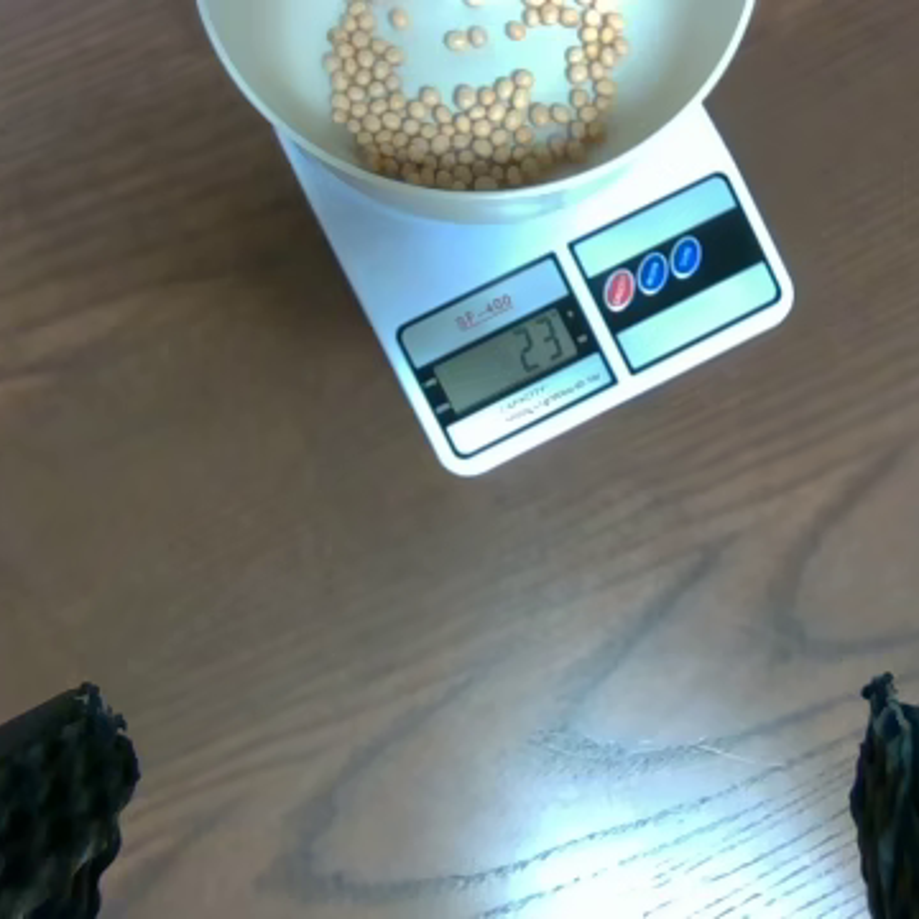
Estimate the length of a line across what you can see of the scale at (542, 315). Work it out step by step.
Real size ≈ 15.0 cm
Edge pixels: (368, 314), (720, 138)
Apparent size = √((720 − 368)² + (314 − 138)²) = 394 px
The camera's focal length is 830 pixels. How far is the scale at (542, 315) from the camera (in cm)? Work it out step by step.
Distance = focal length × real size ÷ apparent size = 830 × 15.0 ÷ 394 = 31.6 cm
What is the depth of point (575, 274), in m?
0.31
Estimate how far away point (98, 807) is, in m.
0.10
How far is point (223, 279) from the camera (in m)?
0.33
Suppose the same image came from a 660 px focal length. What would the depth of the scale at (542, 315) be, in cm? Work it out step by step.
Distance = focal length × real size ÷ apparent size = 660 × 15.0 ÷ 394 = 25.1 cm
